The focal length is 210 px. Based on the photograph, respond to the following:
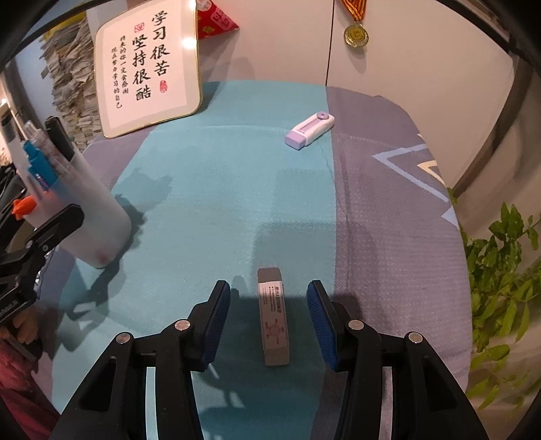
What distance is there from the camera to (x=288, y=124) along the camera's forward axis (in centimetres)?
23.8

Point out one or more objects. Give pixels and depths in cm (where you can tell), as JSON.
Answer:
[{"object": "framed calligraphy board", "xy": [149, 64]}, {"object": "medal", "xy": [356, 34]}, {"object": "grey eraser", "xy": [273, 315], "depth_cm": 12.2}, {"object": "green plant", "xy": [504, 278]}]

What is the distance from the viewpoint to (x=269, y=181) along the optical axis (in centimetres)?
19.0

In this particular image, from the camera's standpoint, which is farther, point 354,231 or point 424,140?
point 424,140

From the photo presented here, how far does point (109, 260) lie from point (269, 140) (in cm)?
20.9

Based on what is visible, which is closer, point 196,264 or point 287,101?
point 196,264

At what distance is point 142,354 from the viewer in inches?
2.37

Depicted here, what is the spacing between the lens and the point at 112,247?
149 mm

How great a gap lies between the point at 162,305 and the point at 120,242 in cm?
7.5

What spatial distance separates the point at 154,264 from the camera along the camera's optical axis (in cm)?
15.0

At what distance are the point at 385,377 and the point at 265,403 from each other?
8.3 centimetres

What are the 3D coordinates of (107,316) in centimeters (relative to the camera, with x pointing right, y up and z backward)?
(-13.5, -7.1, -12.4)

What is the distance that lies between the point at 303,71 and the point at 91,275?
0.595 metres

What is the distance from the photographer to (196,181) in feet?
0.633

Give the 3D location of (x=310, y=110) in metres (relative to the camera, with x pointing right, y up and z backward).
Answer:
(0.060, 0.172, -0.257)

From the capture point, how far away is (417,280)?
0.449ft

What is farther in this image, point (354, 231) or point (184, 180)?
point (184, 180)

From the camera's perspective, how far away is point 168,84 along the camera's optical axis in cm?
22.5
